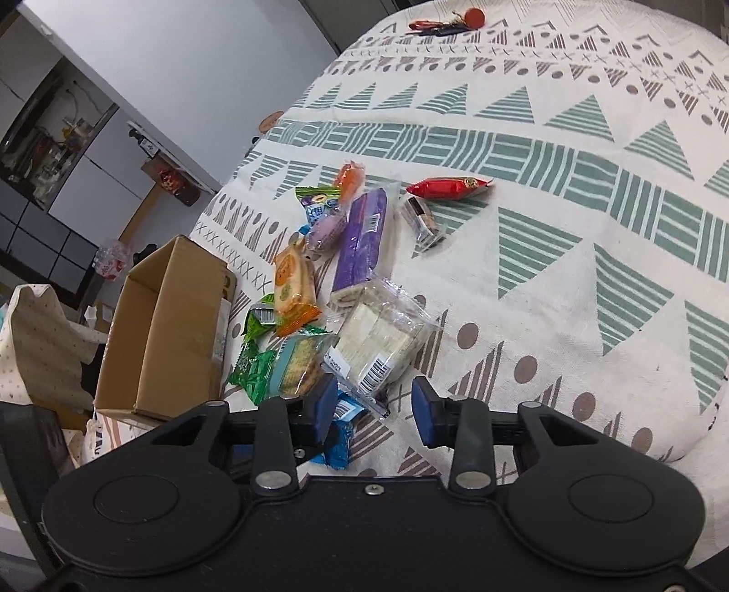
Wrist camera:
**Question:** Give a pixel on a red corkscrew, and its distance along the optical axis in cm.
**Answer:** Not visible.

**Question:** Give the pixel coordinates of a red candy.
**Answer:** (449, 186)

